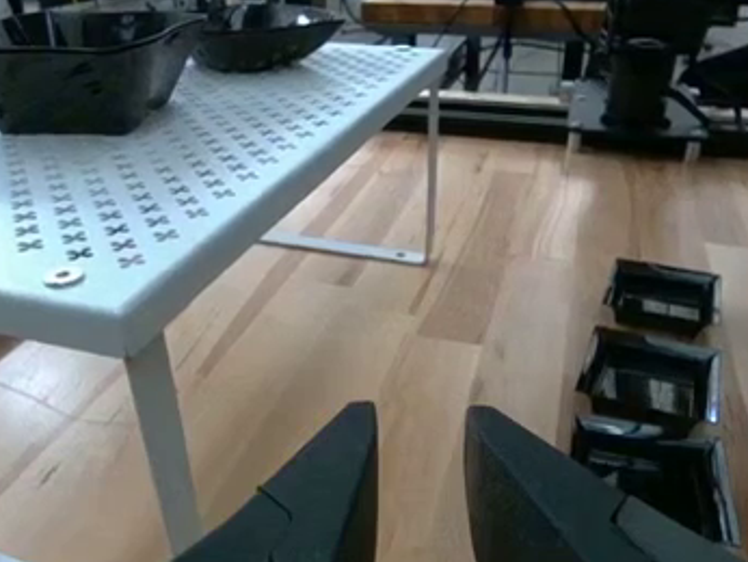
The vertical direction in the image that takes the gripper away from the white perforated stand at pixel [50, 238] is down.
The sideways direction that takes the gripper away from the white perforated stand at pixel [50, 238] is right.
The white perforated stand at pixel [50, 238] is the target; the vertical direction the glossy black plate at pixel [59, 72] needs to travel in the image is down.
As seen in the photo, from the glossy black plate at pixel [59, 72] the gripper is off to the right.
